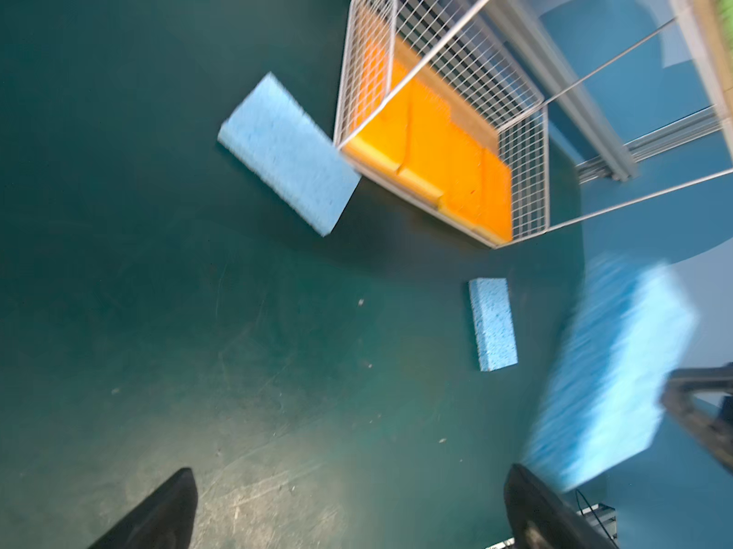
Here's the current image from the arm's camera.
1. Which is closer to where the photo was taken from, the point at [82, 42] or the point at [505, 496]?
point at [505, 496]
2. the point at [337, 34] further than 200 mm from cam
Yes.
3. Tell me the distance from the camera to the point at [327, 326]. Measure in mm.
288
